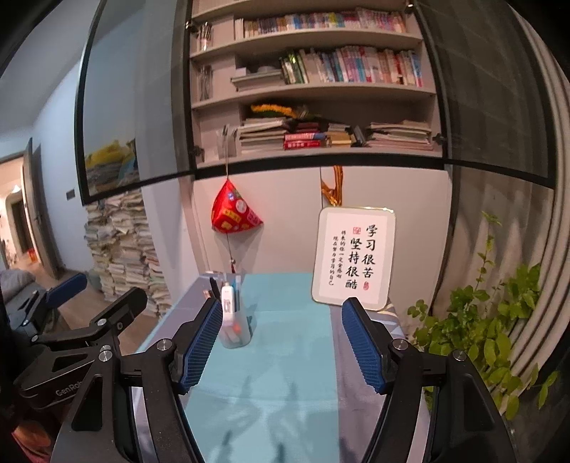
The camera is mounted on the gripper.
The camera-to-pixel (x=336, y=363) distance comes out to 0.357 meters.
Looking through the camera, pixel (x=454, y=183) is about 0.665 meters away.
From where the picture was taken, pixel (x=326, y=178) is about 0.751 meters away.
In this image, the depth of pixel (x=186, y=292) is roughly 0.615 meters.
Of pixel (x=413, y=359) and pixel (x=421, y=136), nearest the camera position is pixel (x=413, y=359).
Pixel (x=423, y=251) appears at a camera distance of 0.786 meters.
